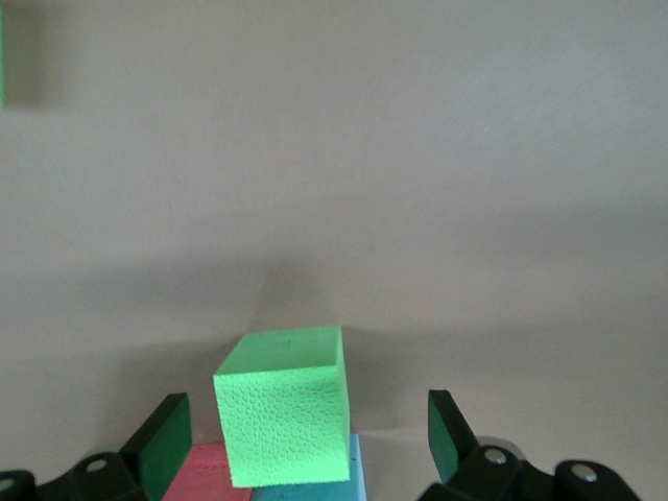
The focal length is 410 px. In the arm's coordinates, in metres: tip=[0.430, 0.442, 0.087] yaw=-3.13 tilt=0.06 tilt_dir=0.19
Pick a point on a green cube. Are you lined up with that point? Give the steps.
Green cube: pixel (284, 407)
Going straight down, the gripper lands at: (314, 382)
Gap right in the image ≈ -0.013 m
Gap up in the image ≈ -0.012 m
Image right, in the arm's axes = (cos(yaw), sin(yaw)) = (cos(-3.13), sin(-3.13)) = (-1.000, -0.012)
Image up, in the arm's axes = (-sin(yaw), cos(yaw)) = (0.012, -1.000)
Move = gap right * image right + gap up * image up = -0.013 * (-1.000, -0.012) + (-0.012) * (0.012, -1.000) = (0.013, 0.012) m
Goal = tip + move = (0.430, 0.442) + (0.013, 0.012) = (0.443, 0.454) m
Distance to move = sqrt(0.013^2 + 0.012^2) = 0.018 m
Lined up (within 0.02 m)? 0.018 < 0.02, so yes
